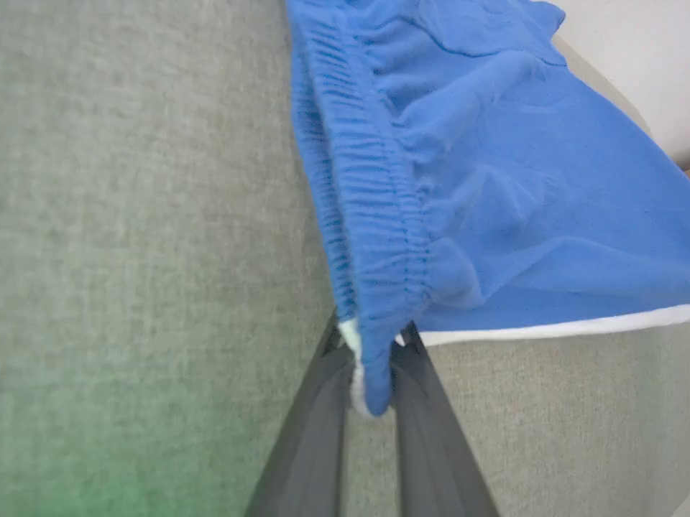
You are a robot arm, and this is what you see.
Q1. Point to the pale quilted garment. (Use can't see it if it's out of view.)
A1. can't see it

Q2. Find the garment and give the pixel. (Use can't see it if it's out of view.)
A2. column 536, row 215

Q3. Would you say the surface at column 146, row 469 lies more than 6 centimetres from where the camera is? Answer yes or no.
A3. Yes

